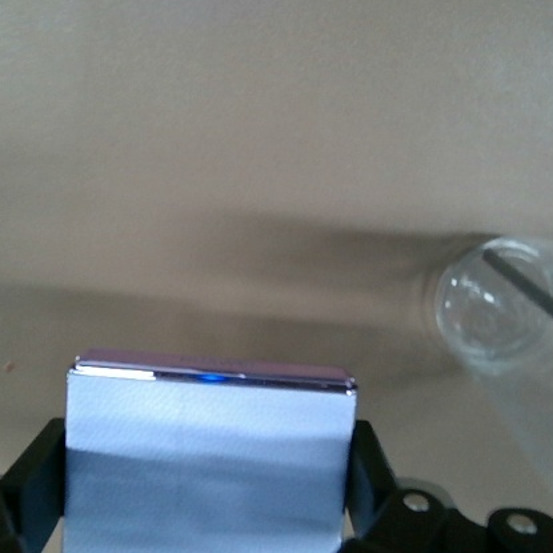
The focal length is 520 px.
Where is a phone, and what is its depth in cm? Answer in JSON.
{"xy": [208, 463], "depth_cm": 13.6}
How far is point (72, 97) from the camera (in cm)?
21.0
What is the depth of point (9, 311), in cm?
23.1
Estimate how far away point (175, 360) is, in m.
0.142
